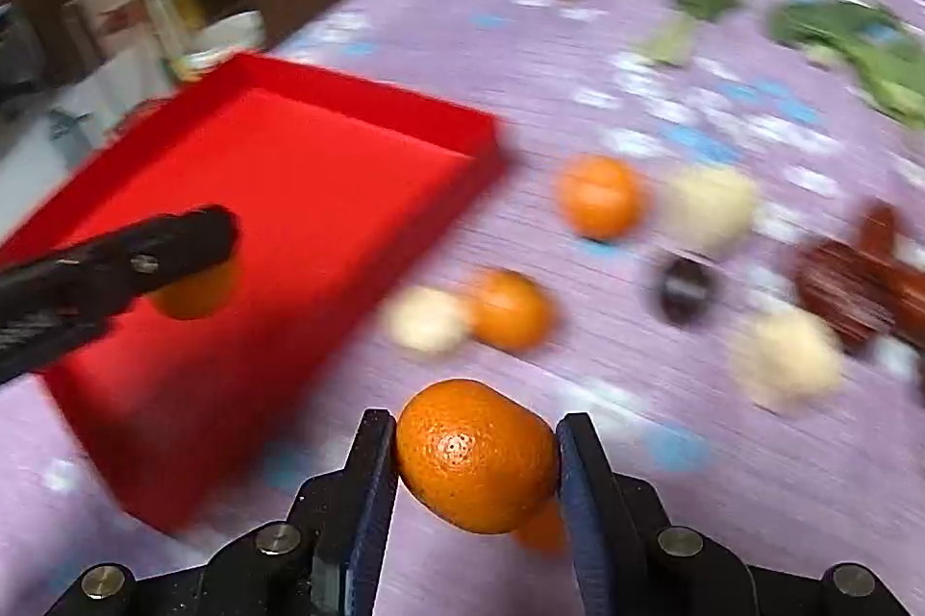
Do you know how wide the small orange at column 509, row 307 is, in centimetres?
That'd be about 3.3cm.

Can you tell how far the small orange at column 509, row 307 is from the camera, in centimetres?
It's roughly 20.8cm from the lens.

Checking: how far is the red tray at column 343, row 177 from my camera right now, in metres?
It's 0.315m away.

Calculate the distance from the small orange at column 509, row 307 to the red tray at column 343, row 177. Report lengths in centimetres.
Roughly 14.9cm.

